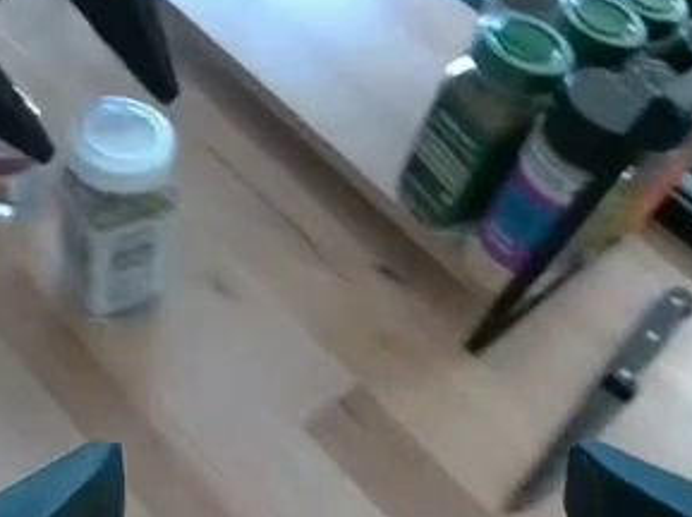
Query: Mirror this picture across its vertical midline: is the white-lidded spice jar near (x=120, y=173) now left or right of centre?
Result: right
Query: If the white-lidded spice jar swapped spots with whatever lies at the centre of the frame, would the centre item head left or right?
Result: left
